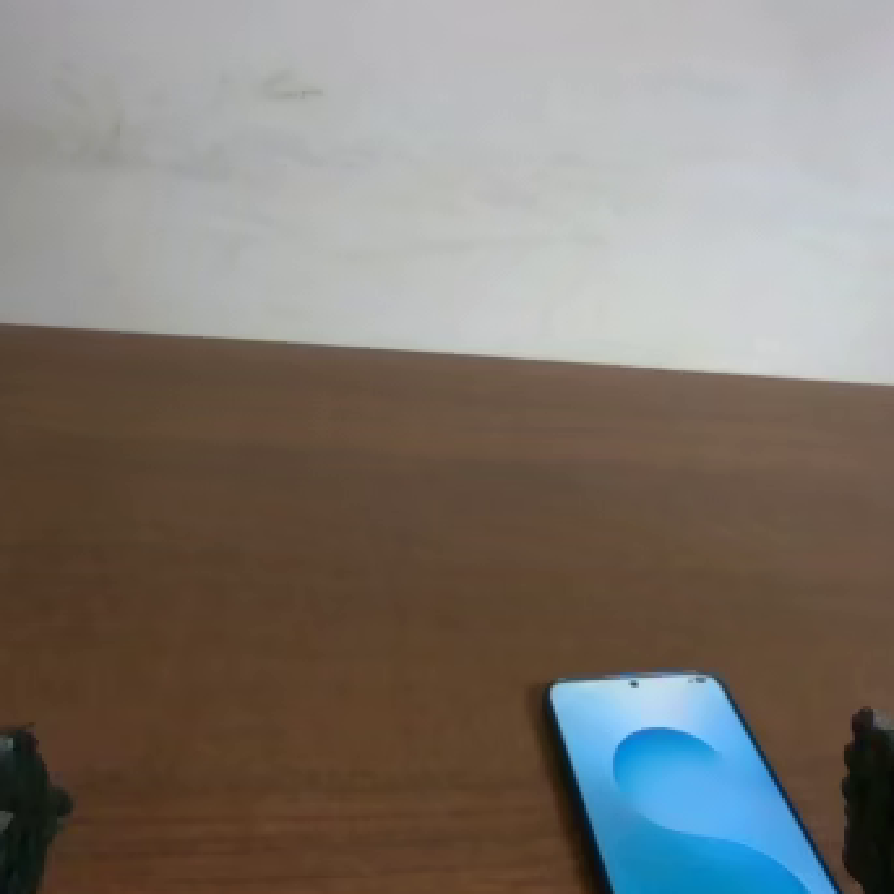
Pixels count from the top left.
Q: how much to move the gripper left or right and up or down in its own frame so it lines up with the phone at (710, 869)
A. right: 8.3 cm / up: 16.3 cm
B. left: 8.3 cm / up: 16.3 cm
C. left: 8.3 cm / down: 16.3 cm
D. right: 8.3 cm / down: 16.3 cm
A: D.
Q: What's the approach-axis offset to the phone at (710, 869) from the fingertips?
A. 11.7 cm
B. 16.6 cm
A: A.
